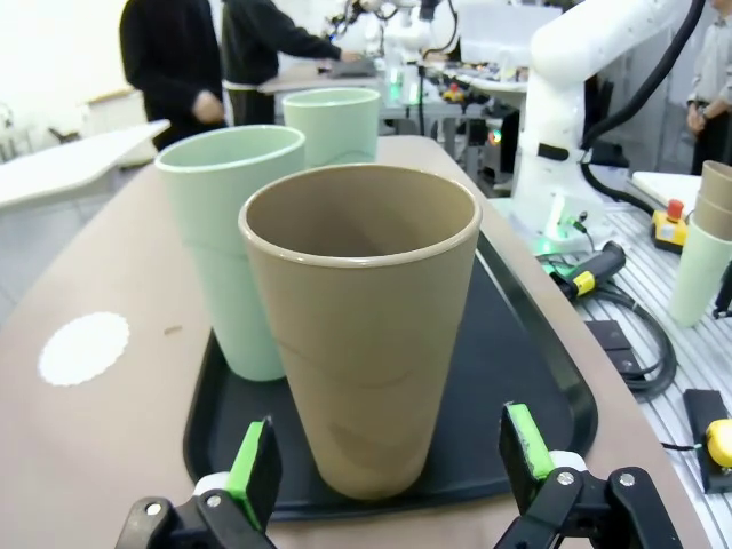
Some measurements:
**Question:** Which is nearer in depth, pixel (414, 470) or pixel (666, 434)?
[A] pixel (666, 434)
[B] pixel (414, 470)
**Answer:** B

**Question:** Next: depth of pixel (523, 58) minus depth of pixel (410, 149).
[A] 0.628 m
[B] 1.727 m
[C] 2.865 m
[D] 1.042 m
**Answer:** D

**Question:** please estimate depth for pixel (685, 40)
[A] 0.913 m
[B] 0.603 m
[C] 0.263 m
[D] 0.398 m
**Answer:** D

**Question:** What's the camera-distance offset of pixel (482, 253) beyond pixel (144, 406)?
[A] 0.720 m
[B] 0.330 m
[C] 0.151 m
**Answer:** C

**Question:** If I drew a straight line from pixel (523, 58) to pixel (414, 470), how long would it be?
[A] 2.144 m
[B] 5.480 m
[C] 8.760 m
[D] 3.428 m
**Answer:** A

